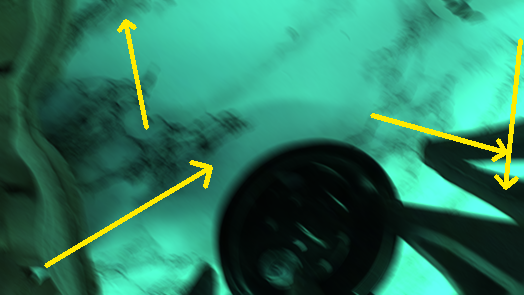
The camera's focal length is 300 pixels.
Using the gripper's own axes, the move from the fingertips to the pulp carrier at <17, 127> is 8.6 centimeters left, 5.0 centimeters up and 1.4 centimeters forward.
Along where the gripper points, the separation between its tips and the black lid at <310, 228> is 3.5 centimeters.
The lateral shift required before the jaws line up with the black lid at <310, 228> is 2.7 centimeters right.
